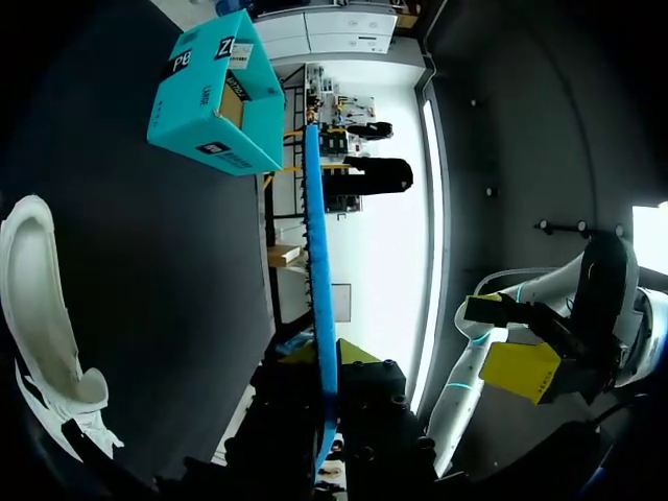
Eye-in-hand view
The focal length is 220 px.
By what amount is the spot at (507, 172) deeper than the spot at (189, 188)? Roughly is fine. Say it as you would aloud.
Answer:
one hundred sixty-six centimetres
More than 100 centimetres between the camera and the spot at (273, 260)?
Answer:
yes
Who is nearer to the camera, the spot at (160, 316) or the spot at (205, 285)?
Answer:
the spot at (160, 316)
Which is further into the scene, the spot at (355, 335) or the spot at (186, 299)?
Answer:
the spot at (355, 335)
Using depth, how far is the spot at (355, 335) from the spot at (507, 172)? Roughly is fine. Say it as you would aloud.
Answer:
three hundred thirty-three centimetres
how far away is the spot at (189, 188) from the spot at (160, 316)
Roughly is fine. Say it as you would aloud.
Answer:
twenty-seven centimetres
